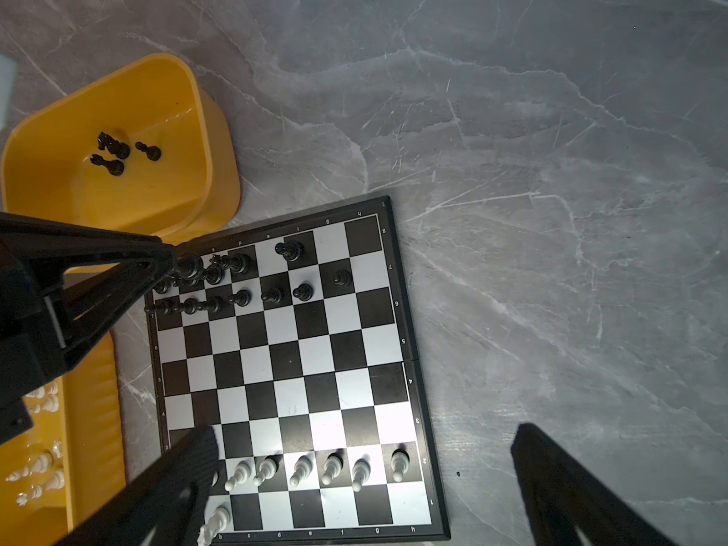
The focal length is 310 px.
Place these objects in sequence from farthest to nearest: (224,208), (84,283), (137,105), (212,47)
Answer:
(212,47), (137,105), (224,208), (84,283)

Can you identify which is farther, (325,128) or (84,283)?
(325,128)

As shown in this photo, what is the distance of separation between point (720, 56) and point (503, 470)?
0.37 m

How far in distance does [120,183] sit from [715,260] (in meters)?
0.59

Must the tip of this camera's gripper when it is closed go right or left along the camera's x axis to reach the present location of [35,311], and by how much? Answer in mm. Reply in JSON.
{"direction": "left", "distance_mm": 133}

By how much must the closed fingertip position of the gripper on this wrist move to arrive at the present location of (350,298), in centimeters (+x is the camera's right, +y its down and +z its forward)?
(-1.2, -2.6, 19.3)

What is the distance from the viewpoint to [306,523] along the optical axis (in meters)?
0.29

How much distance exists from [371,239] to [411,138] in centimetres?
10.3

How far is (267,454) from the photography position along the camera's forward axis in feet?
0.99

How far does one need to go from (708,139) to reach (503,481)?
1.039 feet

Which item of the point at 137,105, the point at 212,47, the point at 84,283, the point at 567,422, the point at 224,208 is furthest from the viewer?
the point at 212,47

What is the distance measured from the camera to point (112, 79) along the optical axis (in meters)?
0.29

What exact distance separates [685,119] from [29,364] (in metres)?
0.45

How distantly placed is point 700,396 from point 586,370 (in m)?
0.08

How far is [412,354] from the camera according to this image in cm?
27.6

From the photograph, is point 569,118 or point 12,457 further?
point 12,457

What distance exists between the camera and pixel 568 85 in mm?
271

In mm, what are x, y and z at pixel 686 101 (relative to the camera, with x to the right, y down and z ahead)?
(269, -134, 252)

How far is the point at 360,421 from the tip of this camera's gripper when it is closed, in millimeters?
203

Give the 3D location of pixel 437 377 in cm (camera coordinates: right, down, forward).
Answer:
(6.7, 9.0, 28.7)

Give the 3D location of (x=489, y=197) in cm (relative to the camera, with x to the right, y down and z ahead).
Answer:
(11.6, -6.6, 28.2)

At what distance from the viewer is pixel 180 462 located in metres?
0.08

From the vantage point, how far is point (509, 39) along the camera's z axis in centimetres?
28.2

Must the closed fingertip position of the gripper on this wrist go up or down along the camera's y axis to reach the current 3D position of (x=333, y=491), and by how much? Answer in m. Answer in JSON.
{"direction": "down", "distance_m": 0.138}

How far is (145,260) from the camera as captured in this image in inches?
7.19

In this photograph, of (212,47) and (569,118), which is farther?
(212,47)

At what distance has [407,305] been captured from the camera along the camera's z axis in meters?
0.28
